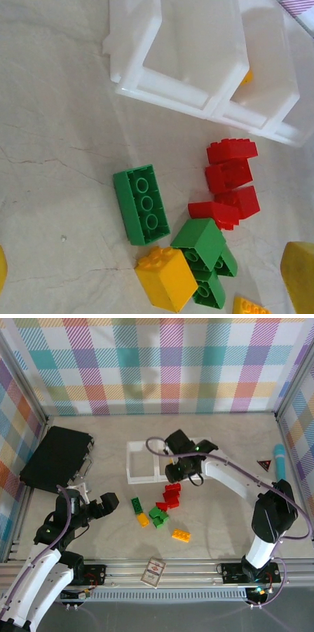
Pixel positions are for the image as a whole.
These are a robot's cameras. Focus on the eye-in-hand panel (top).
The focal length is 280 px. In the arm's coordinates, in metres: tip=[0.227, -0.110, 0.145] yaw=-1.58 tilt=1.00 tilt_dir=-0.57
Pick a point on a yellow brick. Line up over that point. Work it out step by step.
Yellow brick: pixel (165, 277)
Going straight down, the gripper lands at: (21, 254)
Gap right in the image ≈ 0.104 m
Gap up in the image ≈ -0.020 m
Image right, in the arm's axes = (cos(yaw), sin(yaw)) = (cos(-1.58), sin(-1.58)) = (-0.009, -1.000)
Image up, in the arm's axes = (-sin(yaw), cos(yaw)) = (1.000, -0.009)
Move = gap right × image right + gap up × image up = 0.104 × (-0.009, -1.000) + (-0.020) × (1.000, -0.009) = (-0.021, -0.104) m
New position = tip + move = (0.227, -0.110) + (-0.021, -0.104) = (0.206, -0.214) m
Length of the move = √((-0.021)² + (-0.104)²) = 0.106 m
Already lined up (within 0.02 m)? 0.106 ≥ 0.02, so no
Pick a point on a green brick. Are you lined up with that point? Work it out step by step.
Green brick: pixel (142, 204)
Going straight down, the gripper lands at: (21, 254)
Gap right in the image ≈ 0.093 m
Gap up in the image ≈ 0.040 m
Image right, in the arm's axes = (cos(yaw), sin(yaw)) = (cos(-1.58), sin(-1.58)) = (-0.009, -1.000)
Image up, in the arm's axes = (-sin(yaw), cos(yaw)) = (1.000, -0.009)
Move = gap right × image right + gap up × image up = 0.093 × (-0.009, -1.000) + 0.040 × (1.000, -0.009) = (0.039, -0.093) m
New position = tip + move = (0.227, -0.110) + (0.039, -0.093) = (0.266, -0.203) m
Length of the move = √(0.039² + (-0.093)²) = 0.101 m
Lined up (within 0.02 m)? 0.101 ≥ 0.02, so no
